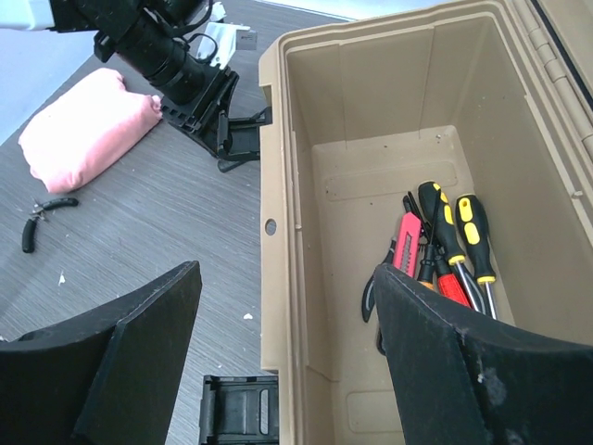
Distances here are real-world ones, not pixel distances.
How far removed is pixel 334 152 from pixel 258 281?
203 millimetres

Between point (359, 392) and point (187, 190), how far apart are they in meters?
0.350

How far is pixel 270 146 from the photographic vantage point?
315 millimetres

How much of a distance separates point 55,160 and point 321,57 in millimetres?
448

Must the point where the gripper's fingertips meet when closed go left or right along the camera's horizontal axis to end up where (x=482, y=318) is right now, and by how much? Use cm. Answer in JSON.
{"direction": "right", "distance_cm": 4.9}

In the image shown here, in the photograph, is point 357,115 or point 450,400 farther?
point 357,115

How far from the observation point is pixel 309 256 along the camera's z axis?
31.7 centimetres

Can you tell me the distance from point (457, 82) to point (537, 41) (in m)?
0.112

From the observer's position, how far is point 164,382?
0.359 feet

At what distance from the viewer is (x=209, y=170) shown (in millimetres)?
536

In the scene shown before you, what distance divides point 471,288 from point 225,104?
367 mm

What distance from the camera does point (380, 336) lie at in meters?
0.384

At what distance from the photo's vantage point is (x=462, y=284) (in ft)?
1.244

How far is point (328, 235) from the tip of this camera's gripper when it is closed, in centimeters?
30.4

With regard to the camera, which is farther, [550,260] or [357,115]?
[357,115]

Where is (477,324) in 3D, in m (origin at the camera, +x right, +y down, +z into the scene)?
(0.042, 0.022, 0.082)

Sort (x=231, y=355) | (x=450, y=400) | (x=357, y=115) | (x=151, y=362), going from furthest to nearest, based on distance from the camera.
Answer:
(x=357, y=115) > (x=231, y=355) > (x=151, y=362) > (x=450, y=400)

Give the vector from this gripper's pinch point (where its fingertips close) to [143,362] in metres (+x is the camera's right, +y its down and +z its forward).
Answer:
(-0.036, 0.018, -0.056)

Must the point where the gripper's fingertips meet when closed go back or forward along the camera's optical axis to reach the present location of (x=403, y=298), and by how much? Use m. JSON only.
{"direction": "back", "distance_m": 0.038}

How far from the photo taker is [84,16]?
1.044 ft

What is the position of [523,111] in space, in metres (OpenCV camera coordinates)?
(0.199, -0.099, 0.309)

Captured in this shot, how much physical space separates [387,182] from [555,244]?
21.5 cm

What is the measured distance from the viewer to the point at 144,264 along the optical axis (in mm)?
487

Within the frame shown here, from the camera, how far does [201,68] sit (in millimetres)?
437

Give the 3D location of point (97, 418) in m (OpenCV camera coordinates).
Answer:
(-0.039, 0.039, 0.073)

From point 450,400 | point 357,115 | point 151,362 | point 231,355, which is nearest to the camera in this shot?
point 450,400

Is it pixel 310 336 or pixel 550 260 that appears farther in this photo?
pixel 550 260
